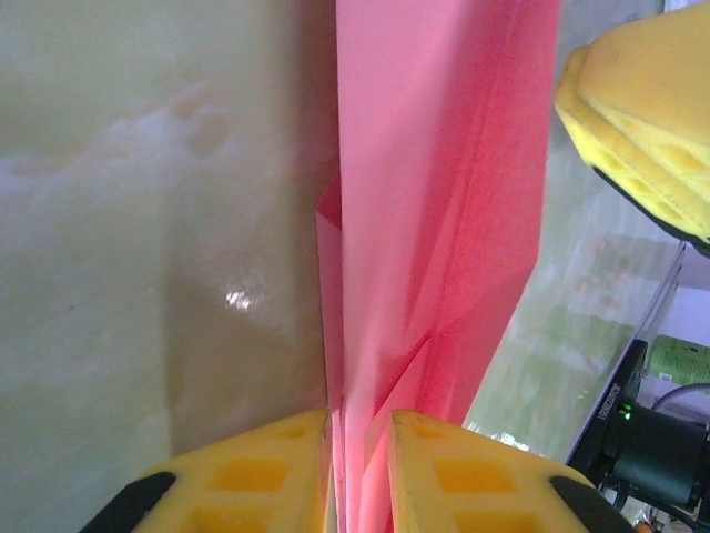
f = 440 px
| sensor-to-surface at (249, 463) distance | 3 inches. |
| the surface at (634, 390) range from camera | 16 inches. |
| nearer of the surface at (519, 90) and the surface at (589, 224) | The surface at (519, 90). |
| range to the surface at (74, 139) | 2 inches. |
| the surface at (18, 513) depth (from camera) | 2 inches. |
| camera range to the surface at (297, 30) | 3 inches. |
